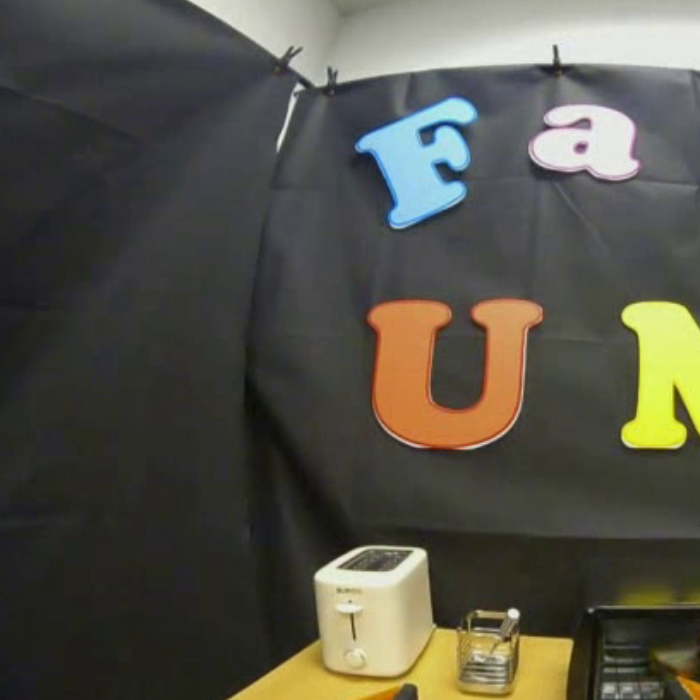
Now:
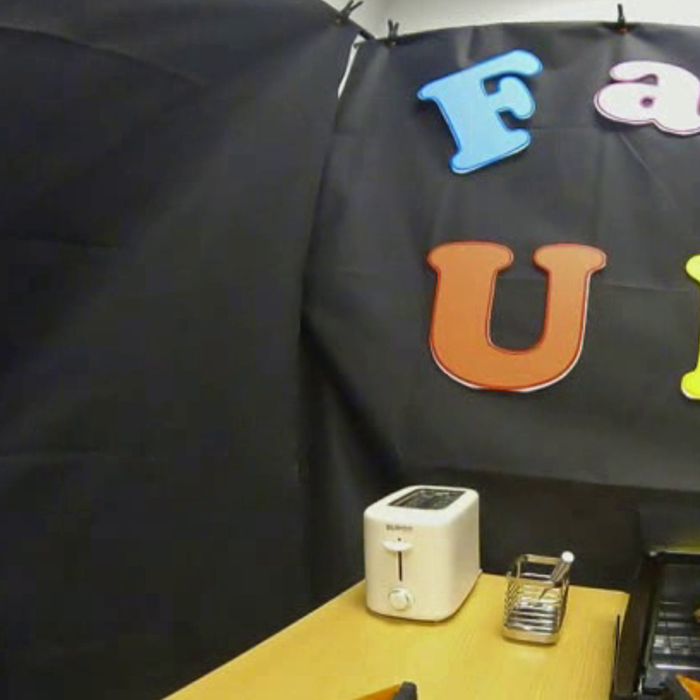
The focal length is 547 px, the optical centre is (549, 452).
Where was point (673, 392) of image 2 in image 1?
[614, 442]
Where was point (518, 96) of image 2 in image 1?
[454, 147]
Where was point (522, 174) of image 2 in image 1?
[458, 227]
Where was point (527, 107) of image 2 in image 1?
[463, 157]
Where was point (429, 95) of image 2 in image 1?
[367, 147]
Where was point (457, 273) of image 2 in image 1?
[396, 332]
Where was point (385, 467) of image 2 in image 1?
[335, 528]
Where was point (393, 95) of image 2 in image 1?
[331, 148]
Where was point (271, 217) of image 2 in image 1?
[214, 277]
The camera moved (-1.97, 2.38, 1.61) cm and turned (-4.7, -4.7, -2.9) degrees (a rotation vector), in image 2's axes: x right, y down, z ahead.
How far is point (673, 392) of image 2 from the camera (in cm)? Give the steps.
Same point in image 1: (614, 442)
Lens distortion: too large to triangulate
Estimated depth ≈ 88.2 cm
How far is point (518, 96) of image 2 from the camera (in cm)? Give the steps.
Same point in image 1: (454, 147)
Lens distortion: too large to triangulate
Estimated depth ≈ 88.5 cm
